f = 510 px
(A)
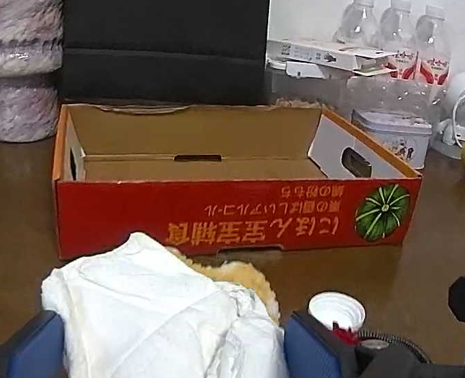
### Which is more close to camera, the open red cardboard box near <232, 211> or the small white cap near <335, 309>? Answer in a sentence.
The small white cap is the nearer one.

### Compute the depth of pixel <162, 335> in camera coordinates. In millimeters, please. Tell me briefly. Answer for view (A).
Roughly 139 millimeters from the viewpoint.

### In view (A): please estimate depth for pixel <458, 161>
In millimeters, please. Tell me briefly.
About 734 millimeters.

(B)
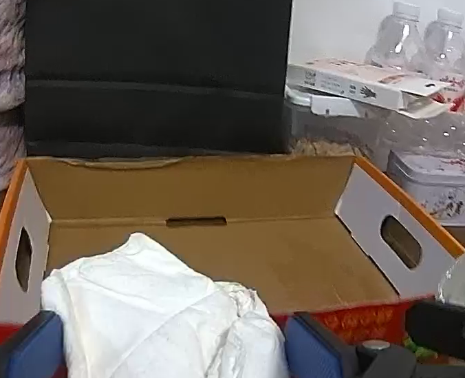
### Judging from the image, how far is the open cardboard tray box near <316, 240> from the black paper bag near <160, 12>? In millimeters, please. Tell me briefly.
About 259 millimeters apart.

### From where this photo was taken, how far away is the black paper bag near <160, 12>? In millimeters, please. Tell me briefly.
Estimated at 451 millimeters.

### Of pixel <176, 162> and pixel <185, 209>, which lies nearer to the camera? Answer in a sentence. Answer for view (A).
Pixel <185, 209> is in front.

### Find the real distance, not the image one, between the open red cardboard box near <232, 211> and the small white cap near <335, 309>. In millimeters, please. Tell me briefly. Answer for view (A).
Straight line: 117 millimeters.

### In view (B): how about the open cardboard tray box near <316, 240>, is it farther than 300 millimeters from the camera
Yes

